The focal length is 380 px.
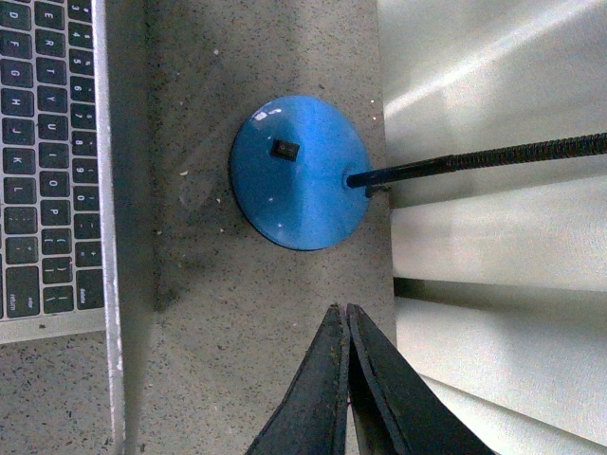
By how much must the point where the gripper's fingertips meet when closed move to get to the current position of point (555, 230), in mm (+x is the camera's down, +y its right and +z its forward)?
(-23, 156, 145)

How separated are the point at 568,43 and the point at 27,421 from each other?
421 mm

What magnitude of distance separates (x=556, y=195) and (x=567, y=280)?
0.057 meters

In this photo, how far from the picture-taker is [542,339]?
0.267 metres

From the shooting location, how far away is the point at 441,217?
342 mm

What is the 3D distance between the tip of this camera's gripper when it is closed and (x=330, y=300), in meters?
0.261

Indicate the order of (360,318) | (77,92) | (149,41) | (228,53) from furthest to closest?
(228,53) → (149,41) → (77,92) → (360,318)

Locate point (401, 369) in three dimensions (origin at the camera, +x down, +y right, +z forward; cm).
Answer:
(2.7, 1.9, 7.4)

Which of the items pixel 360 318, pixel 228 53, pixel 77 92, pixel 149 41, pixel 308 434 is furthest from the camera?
pixel 228 53

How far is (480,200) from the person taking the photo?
314 millimetres

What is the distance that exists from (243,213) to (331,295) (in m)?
0.115

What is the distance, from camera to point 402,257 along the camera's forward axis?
1.277 feet

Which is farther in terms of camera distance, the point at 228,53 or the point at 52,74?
the point at 228,53

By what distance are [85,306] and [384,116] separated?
0.328m

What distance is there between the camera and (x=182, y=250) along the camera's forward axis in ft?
0.966

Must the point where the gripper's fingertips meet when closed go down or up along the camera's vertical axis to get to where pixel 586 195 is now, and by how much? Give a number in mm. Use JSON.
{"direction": "up", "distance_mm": 46}

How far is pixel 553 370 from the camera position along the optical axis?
249 mm

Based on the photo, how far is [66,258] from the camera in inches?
9.89

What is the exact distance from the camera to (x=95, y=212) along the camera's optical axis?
26.0 centimetres

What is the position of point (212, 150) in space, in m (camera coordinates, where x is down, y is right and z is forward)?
(-0.067, -0.075, 0.311)

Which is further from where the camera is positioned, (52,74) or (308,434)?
(52,74)

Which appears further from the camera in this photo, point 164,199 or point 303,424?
point 164,199

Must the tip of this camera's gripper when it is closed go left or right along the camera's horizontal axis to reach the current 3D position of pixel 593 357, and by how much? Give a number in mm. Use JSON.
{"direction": "right", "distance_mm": 174}

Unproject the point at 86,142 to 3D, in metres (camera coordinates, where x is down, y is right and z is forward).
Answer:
(-0.062, -0.151, 0.261)

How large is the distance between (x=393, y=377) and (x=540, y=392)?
245 millimetres

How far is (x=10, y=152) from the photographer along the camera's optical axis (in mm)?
240

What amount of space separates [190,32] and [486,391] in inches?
14.69
